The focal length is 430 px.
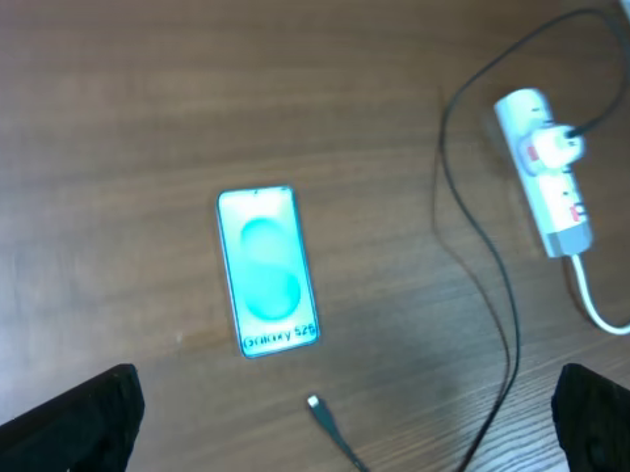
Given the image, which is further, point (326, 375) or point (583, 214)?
point (583, 214)

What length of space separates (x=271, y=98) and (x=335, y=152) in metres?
0.082

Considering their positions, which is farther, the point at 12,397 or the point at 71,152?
the point at 71,152

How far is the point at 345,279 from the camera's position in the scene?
1.346 feet

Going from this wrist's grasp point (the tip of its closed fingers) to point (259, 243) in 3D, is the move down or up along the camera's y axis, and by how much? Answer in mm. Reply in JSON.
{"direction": "up", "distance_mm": 28}

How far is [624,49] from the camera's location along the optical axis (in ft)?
1.980

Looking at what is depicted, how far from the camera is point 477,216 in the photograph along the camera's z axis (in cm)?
46.7

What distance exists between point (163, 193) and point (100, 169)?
0.172 feet

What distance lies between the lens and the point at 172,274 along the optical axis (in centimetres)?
36.9

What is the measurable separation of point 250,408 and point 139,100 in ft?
0.937

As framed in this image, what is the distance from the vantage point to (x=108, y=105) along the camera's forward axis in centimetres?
38.1

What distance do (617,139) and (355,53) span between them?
0.399 metres

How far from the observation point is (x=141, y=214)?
1.219 feet

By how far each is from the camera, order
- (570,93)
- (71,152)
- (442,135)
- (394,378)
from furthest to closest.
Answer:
(570,93) → (442,135) → (394,378) → (71,152)

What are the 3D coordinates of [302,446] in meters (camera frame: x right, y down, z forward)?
(-0.010, 0.183, 0.371)

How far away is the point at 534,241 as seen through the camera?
1.590ft

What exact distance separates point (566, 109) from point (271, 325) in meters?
0.480

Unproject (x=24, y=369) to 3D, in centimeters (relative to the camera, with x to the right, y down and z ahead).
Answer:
(-21.3, 9.8, 32.9)

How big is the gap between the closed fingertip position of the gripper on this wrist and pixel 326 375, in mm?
307

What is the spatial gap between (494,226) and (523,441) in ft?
0.768

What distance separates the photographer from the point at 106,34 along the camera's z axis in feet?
1.288

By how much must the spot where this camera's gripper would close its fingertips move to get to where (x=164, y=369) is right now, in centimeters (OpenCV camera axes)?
(-12.8, 7.4, 25.9)

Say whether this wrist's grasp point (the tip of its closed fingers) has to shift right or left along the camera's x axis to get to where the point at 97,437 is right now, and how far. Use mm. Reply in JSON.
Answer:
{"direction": "left", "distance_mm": 48}

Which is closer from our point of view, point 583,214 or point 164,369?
point 164,369

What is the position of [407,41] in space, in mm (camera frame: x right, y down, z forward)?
(108, -227, 487)

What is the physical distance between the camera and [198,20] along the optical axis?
0.419 m

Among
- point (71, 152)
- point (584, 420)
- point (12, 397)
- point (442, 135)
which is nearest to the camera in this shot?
point (584, 420)
